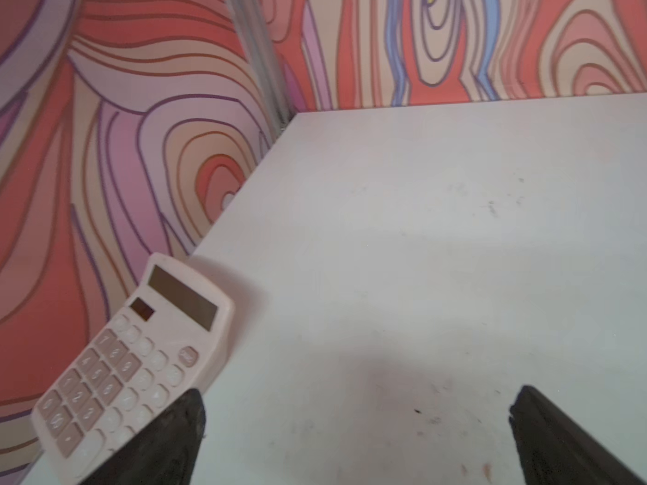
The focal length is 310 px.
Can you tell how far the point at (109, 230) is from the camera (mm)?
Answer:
350 mm
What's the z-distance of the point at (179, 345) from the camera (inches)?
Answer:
9.9 in
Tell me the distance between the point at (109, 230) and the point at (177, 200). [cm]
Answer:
8.7 cm
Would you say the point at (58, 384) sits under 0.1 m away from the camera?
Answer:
nope
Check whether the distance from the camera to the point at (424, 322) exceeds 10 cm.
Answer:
yep
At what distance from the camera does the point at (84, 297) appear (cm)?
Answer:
33.5 cm
